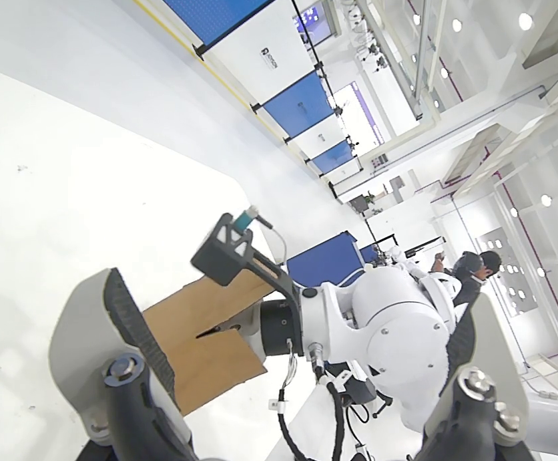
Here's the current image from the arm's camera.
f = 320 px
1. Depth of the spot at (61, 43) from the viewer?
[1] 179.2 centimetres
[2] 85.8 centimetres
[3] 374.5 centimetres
1
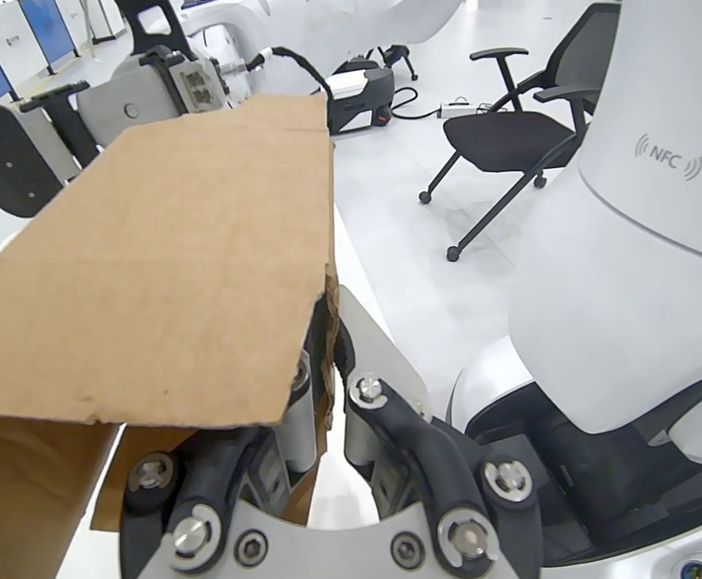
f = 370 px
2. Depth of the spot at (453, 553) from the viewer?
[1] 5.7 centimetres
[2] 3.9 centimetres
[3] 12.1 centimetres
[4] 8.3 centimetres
1
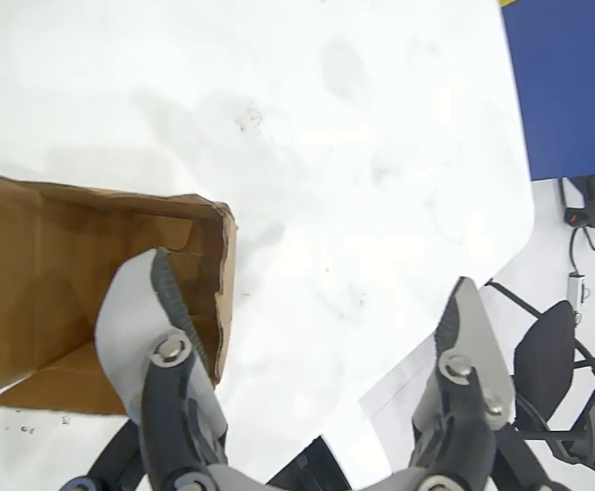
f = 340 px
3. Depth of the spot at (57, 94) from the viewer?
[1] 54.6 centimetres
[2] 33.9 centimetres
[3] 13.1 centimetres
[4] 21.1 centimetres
4
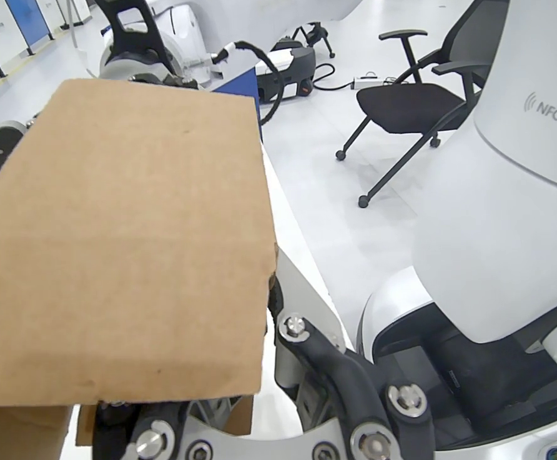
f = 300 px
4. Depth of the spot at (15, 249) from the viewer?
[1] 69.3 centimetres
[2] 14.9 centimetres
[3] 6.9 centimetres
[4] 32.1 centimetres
3
